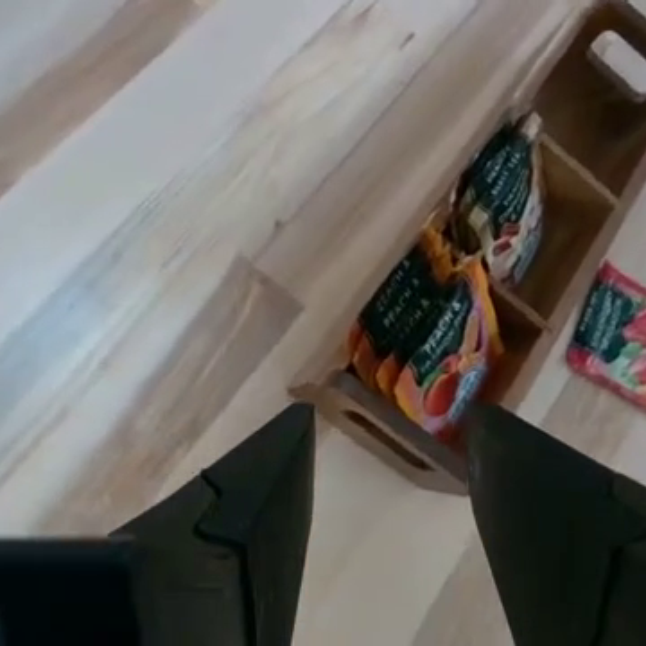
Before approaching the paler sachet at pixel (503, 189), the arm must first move 6 cm right and 3 cm up.
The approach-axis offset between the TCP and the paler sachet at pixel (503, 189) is 15 cm.
